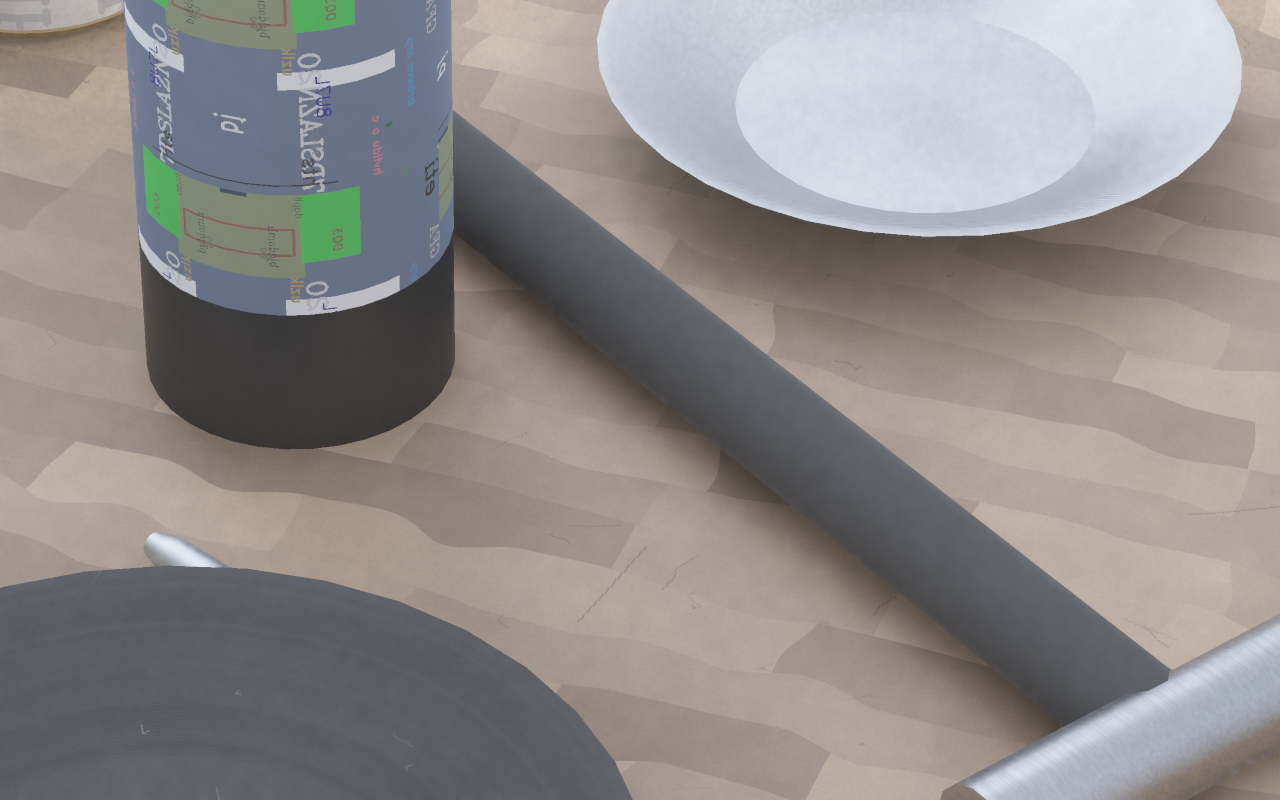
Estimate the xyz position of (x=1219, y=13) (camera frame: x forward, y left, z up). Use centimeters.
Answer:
(121.2, -15.4, 10.3)

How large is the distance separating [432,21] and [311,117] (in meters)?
0.036

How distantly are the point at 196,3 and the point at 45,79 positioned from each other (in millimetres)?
206

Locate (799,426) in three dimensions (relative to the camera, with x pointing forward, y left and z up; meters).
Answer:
(1.064, -0.037, -0.006)

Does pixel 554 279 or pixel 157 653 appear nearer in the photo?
pixel 157 653

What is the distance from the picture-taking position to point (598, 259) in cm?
111.5

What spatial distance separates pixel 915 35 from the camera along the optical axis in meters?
1.236

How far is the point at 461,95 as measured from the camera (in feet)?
3.992

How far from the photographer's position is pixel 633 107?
117.4 cm

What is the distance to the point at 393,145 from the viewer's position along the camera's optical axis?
105.2 cm

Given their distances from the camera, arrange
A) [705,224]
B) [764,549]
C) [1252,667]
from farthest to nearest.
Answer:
1. [705,224]
2. [764,549]
3. [1252,667]

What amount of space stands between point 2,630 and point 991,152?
1.040ft

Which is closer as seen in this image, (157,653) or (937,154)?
(157,653)

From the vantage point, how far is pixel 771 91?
3.980 feet

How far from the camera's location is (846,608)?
105.0 centimetres

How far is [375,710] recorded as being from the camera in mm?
1001

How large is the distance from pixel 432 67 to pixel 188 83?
2.25 inches

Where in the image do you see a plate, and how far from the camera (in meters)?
[925,103], 1.210 meters
